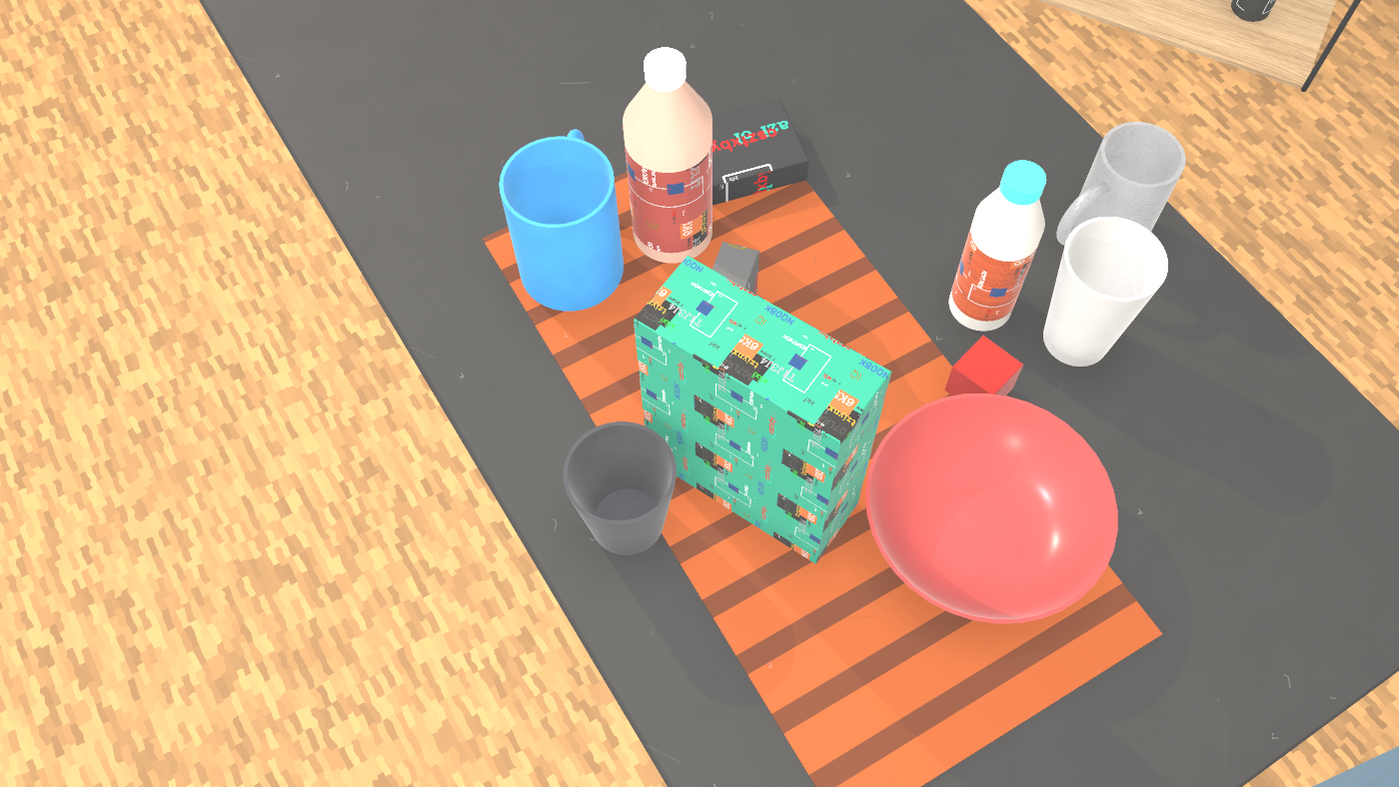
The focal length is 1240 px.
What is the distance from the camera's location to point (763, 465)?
2.713 feet

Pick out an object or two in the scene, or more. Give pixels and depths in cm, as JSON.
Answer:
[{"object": "bottle", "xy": [669, 162], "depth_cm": 92.3}]

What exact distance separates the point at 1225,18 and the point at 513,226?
6.143 feet

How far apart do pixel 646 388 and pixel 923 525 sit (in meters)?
0.238

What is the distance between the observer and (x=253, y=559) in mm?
1832

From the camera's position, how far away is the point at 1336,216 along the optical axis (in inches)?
83.14

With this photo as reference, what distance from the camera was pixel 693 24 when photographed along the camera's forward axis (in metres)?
1.171

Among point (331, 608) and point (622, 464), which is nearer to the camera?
point (622, 464)

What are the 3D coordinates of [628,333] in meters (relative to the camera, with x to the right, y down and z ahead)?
(-0.058, -0.049, 1.006)

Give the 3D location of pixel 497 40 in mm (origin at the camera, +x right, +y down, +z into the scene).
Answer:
(-190, -332, 1164)

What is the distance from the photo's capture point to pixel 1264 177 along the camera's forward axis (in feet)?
7.064

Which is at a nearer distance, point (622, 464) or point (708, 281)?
point (708, 281)

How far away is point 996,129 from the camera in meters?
1.106

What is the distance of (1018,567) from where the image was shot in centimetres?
90.1

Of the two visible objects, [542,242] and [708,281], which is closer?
[708,281]

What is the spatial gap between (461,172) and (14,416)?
124.6cm

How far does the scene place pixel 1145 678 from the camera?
0.868 meters

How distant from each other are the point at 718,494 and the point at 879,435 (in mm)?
138
